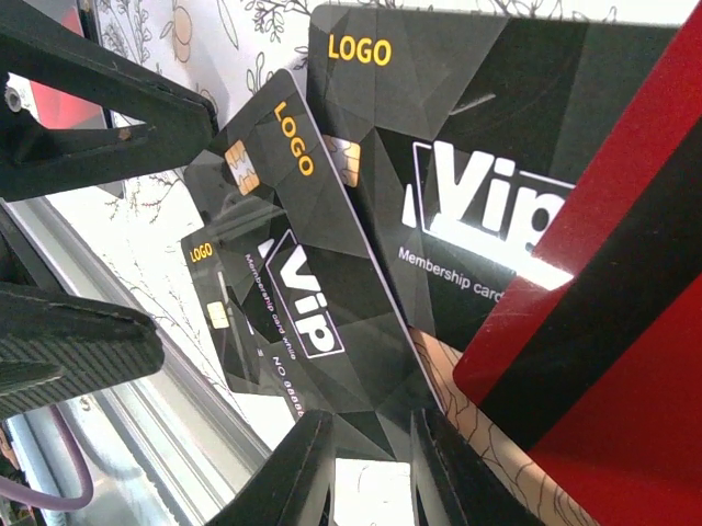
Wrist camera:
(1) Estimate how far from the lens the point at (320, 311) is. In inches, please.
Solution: 4.3
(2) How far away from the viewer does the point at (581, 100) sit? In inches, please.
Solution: 2.4
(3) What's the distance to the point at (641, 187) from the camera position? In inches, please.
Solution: 2.3
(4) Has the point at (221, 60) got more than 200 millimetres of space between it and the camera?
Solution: No.
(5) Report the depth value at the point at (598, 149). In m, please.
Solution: 0.060
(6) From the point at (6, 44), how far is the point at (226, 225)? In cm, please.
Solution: 6.0
